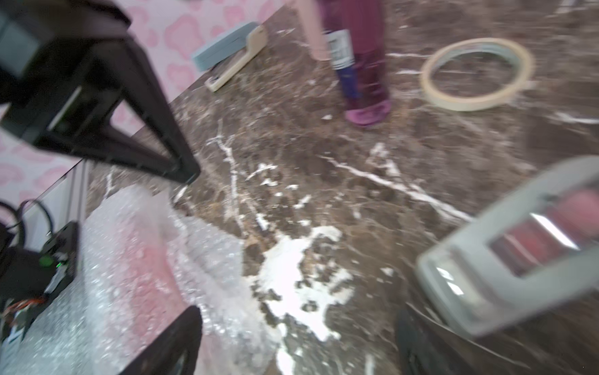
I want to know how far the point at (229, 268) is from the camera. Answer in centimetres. 24.2cm
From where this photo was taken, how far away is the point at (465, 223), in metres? 0.181m
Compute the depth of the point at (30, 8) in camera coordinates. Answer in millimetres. 82mm
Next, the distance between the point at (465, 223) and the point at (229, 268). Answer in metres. 0.222m
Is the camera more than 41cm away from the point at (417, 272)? no
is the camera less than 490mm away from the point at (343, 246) yes
